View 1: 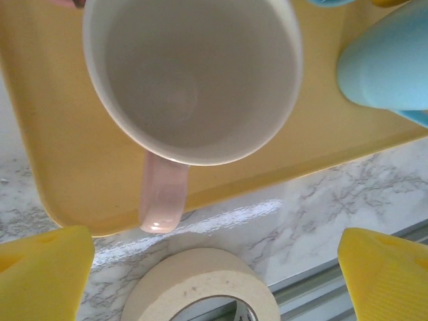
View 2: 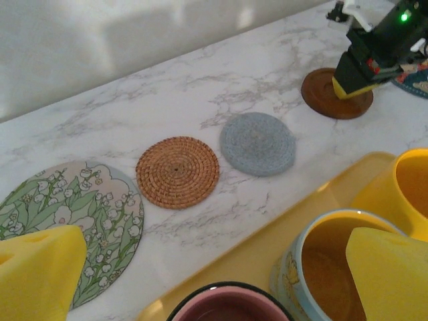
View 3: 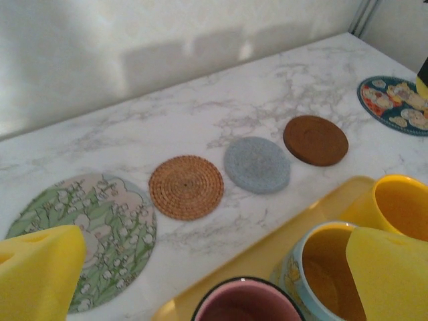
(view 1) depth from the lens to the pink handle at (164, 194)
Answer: 10.5 centimeters.
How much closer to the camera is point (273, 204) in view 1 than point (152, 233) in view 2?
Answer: 7.1 centimeters.
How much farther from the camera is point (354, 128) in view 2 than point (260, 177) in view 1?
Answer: 16.7 centimeters.
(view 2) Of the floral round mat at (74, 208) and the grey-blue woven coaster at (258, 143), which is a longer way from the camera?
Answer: The grey-blue woven coaster.
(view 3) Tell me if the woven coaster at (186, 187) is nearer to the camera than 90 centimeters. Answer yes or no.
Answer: Yes.
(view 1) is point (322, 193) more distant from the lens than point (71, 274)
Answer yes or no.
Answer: Yes.
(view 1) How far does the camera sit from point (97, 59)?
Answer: 8.3 centimeters.
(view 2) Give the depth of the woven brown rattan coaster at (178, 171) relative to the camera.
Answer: 33.9 centimeters.
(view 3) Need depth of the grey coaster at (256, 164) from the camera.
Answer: 40.9 centimeters.
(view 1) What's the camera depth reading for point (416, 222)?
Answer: 29.5 centimeters.
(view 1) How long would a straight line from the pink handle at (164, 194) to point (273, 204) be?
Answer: 14.5 centimeters.
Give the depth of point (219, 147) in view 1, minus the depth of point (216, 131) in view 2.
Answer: -27.2 centimeters.
